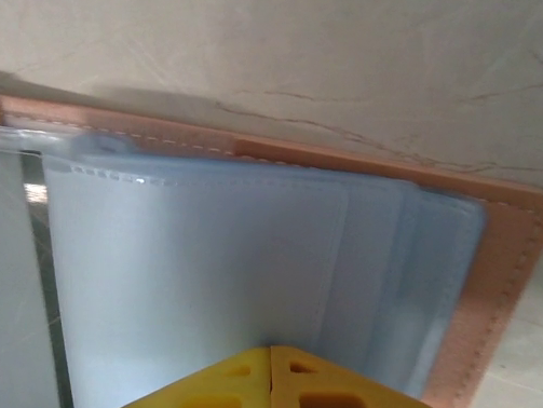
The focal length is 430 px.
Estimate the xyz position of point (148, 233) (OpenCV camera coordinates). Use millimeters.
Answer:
(-23, 5, 78)

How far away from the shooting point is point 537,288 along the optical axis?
0.084m

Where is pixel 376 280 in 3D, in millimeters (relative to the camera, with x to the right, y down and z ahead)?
(20, 15, 81)

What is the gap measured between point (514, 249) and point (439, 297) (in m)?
0.016

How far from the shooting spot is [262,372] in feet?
0.253

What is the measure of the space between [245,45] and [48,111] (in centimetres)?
3.9

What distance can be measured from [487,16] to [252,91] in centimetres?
3.8

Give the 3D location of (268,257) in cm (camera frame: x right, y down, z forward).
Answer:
(-0.1, 1.0, 7.9)

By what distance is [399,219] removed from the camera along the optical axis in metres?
0.076

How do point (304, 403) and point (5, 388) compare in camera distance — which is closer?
point (304, 403)

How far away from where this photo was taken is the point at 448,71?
0.068m

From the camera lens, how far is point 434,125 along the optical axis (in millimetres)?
72

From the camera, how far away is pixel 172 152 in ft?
0.258

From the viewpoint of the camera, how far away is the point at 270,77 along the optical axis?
0.072 m

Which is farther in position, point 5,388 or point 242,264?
point 5,388

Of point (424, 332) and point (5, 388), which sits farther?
point (5, 388)

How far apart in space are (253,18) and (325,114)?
0.020m

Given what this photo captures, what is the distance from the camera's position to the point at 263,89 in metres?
0.073

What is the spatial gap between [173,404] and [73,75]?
0.060 meters

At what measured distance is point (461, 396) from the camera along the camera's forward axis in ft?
0.315
